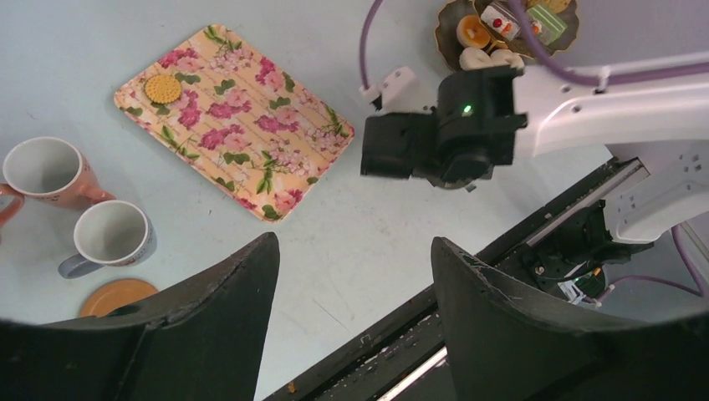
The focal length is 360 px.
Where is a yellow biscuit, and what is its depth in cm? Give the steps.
Pixel: (163, 88)
Endpoints: (145, 88), (181, 88)
Apparent span = 181 - 145 = 36 px
Physical span: about 4.9 cm
Distance from the camera = focal length * physical span / apparent span = 360 * 4.9 / 36 = 49.0 cm
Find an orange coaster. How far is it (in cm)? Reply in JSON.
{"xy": [121, 292], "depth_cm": 42.9}
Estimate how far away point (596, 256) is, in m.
0.54
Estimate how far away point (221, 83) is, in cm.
55.6
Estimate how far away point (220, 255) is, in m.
0.48
